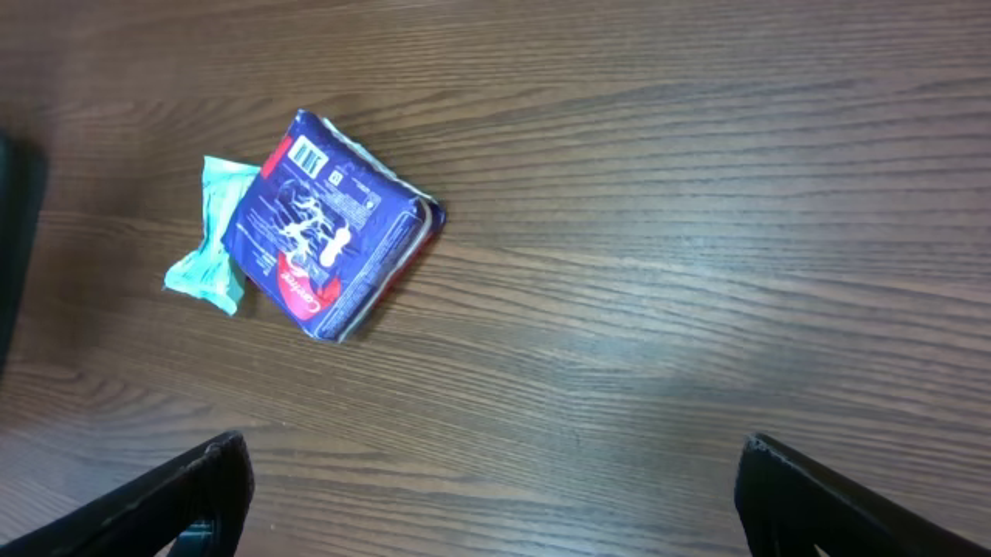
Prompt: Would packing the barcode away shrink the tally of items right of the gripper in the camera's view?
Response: no

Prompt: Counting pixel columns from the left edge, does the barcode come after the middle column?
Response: no

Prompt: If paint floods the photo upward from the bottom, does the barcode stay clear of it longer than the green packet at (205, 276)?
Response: yes

